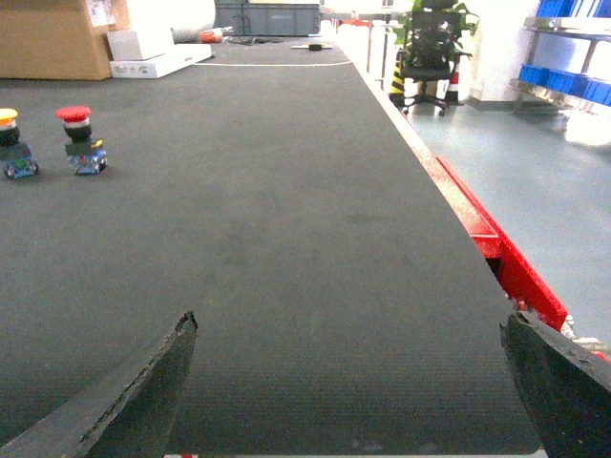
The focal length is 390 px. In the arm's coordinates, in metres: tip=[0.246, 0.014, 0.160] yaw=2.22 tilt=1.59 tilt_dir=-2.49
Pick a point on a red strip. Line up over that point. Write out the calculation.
Red strip: pixel (506, 259)
Where the gripper would land: below the picture
Offset right in the picture ≈ 0.174 m
Offset up in the picture ≈ 0.234 m
Picture right, in the arm's axes = (cos(yaw), sin(yaw)) = (cos(2.22), sin(2.22)) = (-0.605, 0.797)
Picture up, in the arm's axes = (-sin(yaw), cos(yaw)) = (-0.797, -0.605)
Move = offset right * picture right + offset up * picture up = 0.174 * (-0.605, 0.797) + 0.234 * (-0.797, -0.605) = (-0.292, -0.003) m
New position = tip + move = (0.246, 0.014) + (-0.292, -0.003) = (-0.046, 0.011) m
Length of the move = sqrt((-0.292)^2 + (-0.003)^2) = 0.292 m
Lined up already (within 0.02 m)? 0.292 >= 0.02, so no
